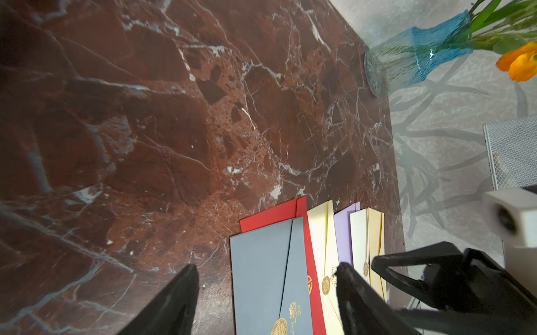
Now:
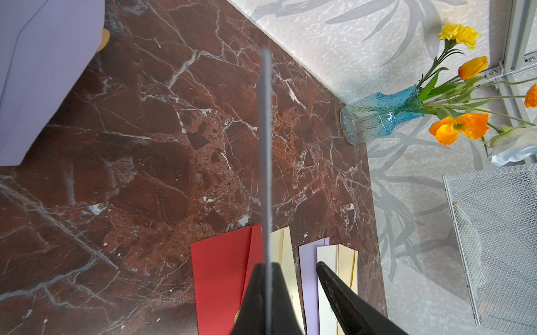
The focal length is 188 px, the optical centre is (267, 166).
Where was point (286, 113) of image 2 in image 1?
[310, 56]
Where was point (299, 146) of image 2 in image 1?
[326, 99]
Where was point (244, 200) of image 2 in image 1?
[273, 168]
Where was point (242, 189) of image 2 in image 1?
[271, 154]
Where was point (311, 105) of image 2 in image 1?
[336, 47]
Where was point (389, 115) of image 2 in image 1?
[429, 54]
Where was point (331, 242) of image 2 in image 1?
[361, 206]
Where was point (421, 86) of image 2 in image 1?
[474, 12]
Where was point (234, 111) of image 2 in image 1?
[252, 51]
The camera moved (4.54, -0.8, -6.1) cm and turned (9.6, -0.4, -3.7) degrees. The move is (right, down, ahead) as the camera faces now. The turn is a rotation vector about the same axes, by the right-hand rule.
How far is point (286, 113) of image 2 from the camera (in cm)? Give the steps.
Same point in image 1: (310, 56)
Lens distortion: small, but non-square pixels can throw off triangulation
Depth by eye ≈ 41.5 cm
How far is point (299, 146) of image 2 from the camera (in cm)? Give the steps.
Same point in image 1: (326, 99)
Lens distortion: small
Corrected for the turn = (326, 99) rotated by (-9.6, 0.4, 3.7) degrees = (328, 136)
Parallax in x = 328 - 299 = 29 px
Pixels from centre = 328 - 267 = 61 px
Depth = (focal length * move right - pixels from centre * move ahead) / parallax = (188 * 4.54 - 61 * (-6.1)) / 29 = (853.52 - (-372.1)) / 29 = 1225.62 / 29 = 42.3 cm
